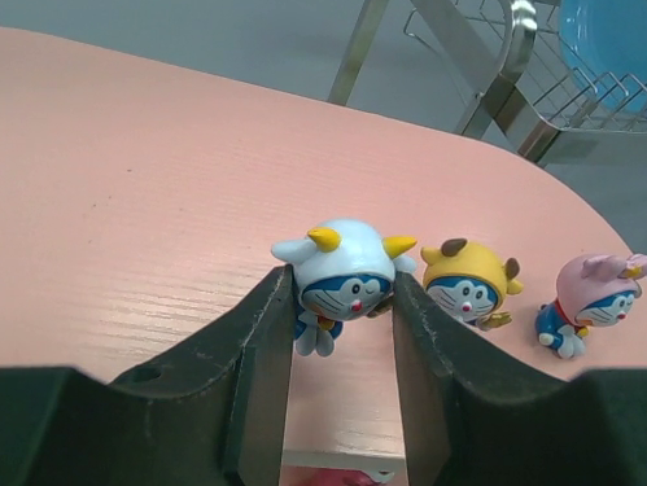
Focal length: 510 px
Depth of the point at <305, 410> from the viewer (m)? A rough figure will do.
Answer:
0.17 m
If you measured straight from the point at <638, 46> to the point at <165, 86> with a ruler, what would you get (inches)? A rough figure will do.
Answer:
16 in
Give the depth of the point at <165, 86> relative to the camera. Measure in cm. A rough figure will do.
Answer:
24 cm
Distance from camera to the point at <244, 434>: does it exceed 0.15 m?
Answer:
Nope
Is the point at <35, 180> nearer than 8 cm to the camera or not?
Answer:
Nope
